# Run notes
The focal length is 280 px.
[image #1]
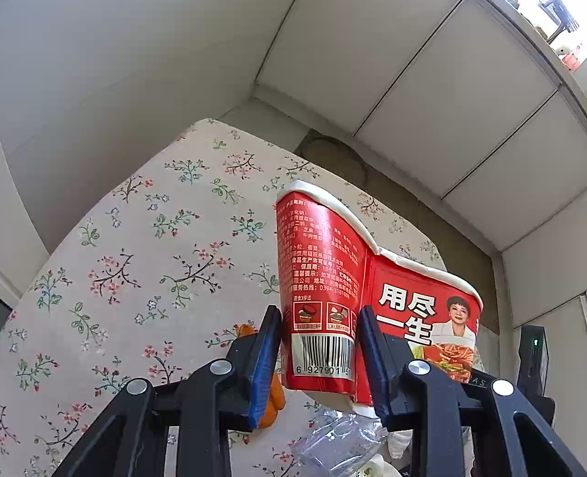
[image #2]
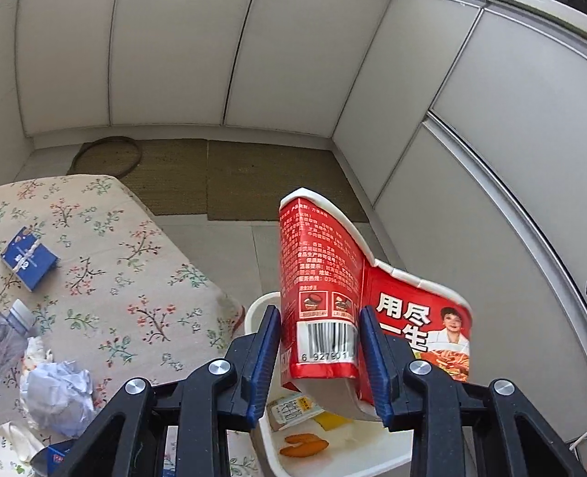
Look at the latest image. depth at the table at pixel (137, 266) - 0.311 m
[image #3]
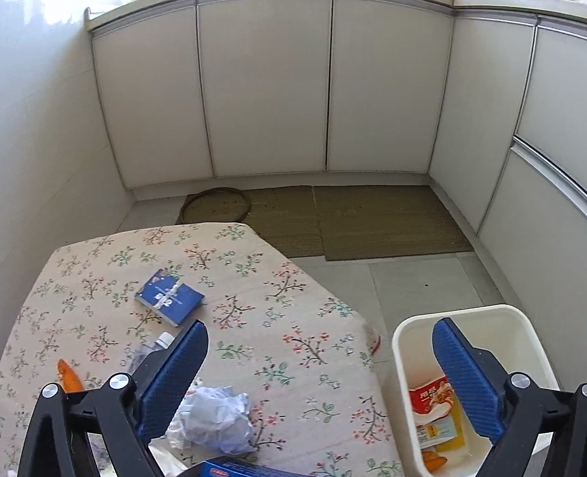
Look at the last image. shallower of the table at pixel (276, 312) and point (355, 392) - point (355, 392)
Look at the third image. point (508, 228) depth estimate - 0.569 m
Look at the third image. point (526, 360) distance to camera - 0.281 m
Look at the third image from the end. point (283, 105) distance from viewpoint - 0.956 m
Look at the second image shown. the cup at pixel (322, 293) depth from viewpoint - 0.106 m
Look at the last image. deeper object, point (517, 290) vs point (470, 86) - point (470, 86)
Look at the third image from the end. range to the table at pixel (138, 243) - 0.267 m
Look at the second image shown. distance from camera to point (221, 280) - 0.626 m
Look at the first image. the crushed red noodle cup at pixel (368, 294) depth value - 0.132 m
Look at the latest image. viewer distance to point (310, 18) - 0.659 m
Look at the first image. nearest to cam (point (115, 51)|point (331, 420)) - point (331, 420)
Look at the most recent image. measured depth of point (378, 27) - 0.669 m
